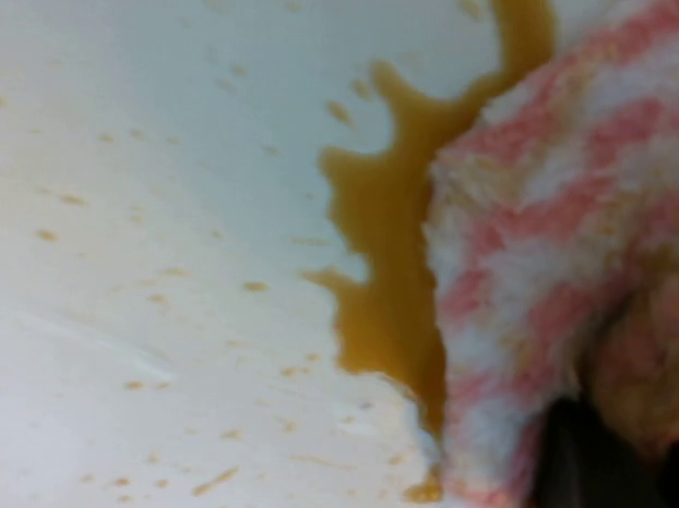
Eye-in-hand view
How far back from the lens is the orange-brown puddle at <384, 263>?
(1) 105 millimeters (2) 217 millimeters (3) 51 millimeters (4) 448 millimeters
1
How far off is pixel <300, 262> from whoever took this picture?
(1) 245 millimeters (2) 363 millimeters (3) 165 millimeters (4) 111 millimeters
4
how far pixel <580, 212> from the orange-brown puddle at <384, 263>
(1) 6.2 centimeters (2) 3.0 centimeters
2
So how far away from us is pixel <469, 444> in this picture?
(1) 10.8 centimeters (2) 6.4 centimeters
1
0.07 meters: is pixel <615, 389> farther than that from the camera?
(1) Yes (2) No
1
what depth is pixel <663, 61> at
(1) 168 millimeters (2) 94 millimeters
2
